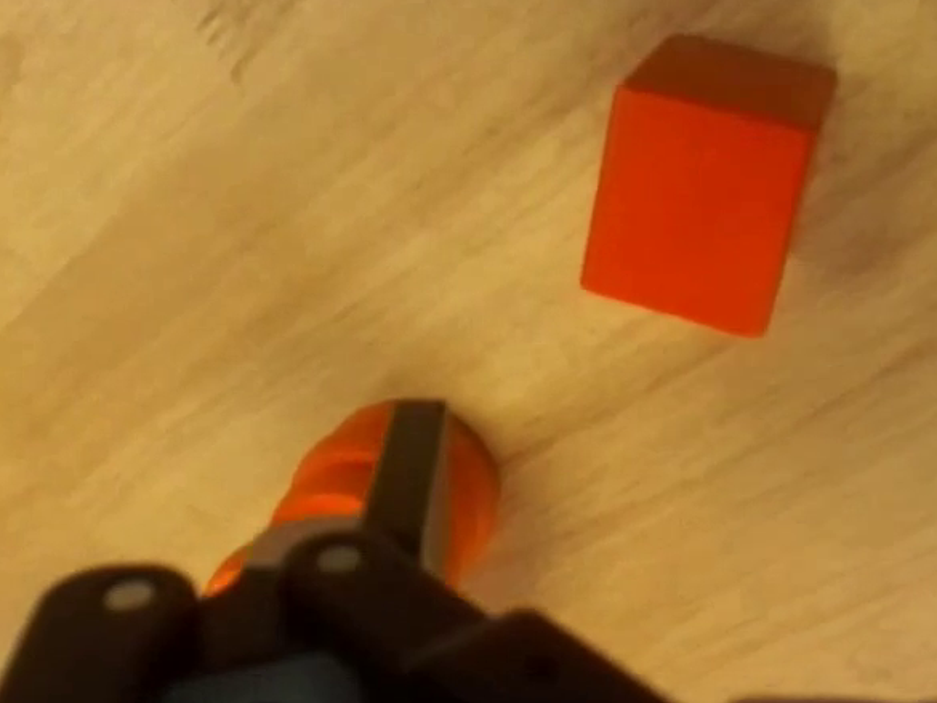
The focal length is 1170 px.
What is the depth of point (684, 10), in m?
0.186
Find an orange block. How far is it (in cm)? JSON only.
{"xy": [716, 104], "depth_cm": 15.8}
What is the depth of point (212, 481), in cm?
25.8
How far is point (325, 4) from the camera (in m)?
0.205
